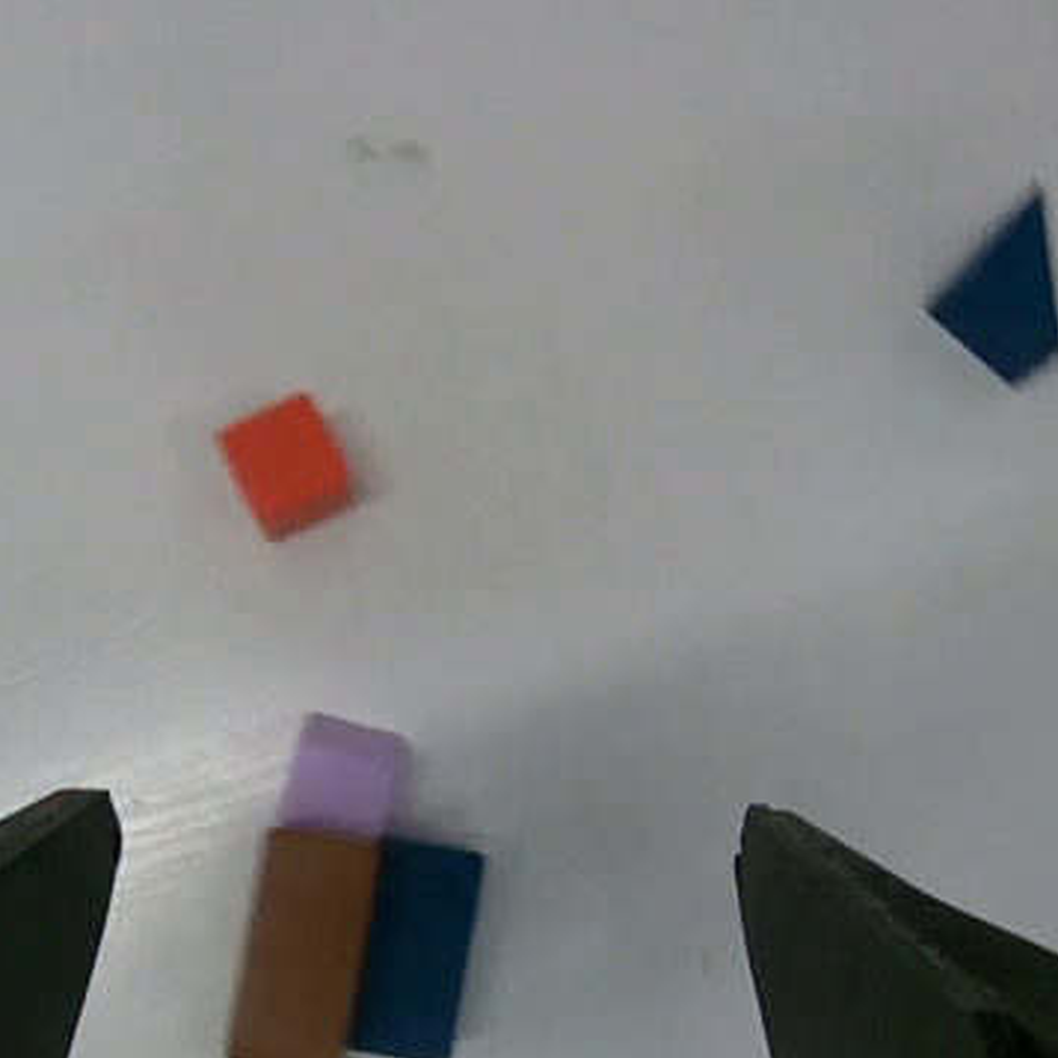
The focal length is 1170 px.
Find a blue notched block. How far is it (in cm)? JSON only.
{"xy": [422, 899], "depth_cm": 32.3}
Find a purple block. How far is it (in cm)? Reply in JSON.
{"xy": [351, 766], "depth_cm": 32.8}
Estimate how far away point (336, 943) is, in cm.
29.4
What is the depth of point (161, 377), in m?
0.356
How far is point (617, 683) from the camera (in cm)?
36.3
